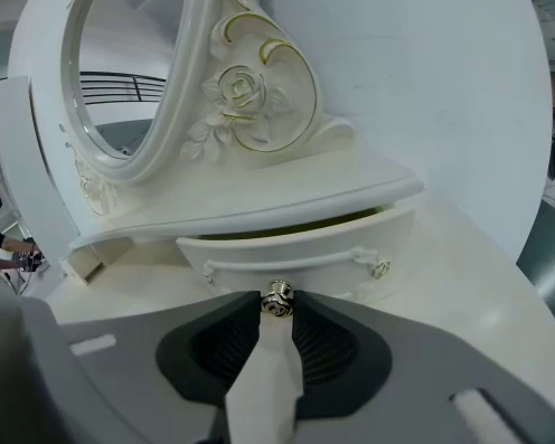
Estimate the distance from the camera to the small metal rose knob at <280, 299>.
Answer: About 11 centimeters.
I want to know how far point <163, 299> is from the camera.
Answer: About 19 centimeters.
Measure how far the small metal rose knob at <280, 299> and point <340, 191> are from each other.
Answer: About 8 centimeters.
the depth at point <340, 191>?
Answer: About 9 centimeters.
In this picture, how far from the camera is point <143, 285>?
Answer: About 23 centimeters.
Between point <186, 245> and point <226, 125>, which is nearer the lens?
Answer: Point <186, 245>.
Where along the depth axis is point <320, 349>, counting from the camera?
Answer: About 7 centimeters.
